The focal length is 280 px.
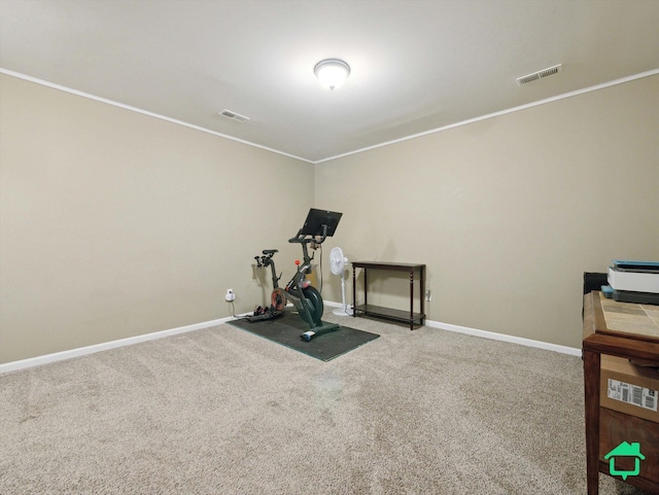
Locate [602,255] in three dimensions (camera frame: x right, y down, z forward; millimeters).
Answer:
(2613, 79, 2639)

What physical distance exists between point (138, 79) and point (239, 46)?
1.17 m

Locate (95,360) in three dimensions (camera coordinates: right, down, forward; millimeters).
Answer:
(-2274, 1100, 2680)

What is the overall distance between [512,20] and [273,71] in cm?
183

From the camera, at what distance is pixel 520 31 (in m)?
1.96

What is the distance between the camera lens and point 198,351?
115 inches

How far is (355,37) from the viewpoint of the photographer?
204 cm

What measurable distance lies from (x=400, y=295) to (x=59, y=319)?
3.93 m

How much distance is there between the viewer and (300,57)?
224 centimetres

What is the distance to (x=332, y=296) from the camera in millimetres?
5000

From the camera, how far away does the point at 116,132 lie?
3027mm

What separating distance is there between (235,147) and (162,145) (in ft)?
3.27

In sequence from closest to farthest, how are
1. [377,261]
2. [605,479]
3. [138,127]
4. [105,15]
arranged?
[605,479], [105,15], [138,127], [377,261]

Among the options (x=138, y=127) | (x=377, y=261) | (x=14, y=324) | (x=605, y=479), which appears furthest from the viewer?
(x=377, y=261)

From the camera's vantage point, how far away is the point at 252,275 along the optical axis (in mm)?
4293

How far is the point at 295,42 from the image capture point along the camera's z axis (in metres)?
2.08

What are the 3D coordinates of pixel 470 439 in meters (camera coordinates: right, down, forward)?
(0.81, 1.10, 1.58)

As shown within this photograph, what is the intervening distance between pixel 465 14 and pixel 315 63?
44.8 inches

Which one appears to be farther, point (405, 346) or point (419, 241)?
point (419, 241)

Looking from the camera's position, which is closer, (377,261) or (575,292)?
(575,292)

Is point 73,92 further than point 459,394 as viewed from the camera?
Yes

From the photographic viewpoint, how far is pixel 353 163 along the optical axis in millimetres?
4621

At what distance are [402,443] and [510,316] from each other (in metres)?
2.30
